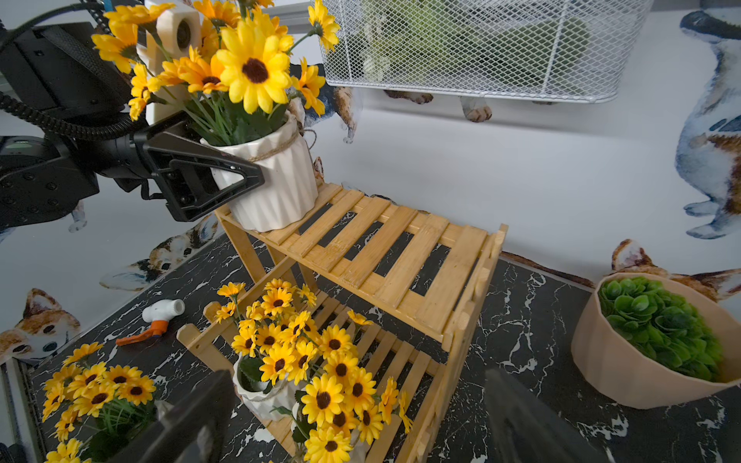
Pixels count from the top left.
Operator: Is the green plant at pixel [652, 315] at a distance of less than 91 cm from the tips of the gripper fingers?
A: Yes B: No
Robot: A
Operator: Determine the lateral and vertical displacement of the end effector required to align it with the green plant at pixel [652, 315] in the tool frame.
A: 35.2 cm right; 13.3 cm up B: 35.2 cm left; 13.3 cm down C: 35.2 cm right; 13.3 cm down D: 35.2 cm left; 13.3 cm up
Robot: C
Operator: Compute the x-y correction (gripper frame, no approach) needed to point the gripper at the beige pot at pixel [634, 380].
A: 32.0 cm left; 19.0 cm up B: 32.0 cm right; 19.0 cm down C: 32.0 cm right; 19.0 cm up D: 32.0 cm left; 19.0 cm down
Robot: B
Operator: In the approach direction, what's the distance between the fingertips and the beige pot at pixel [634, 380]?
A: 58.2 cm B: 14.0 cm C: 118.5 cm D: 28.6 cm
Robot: B
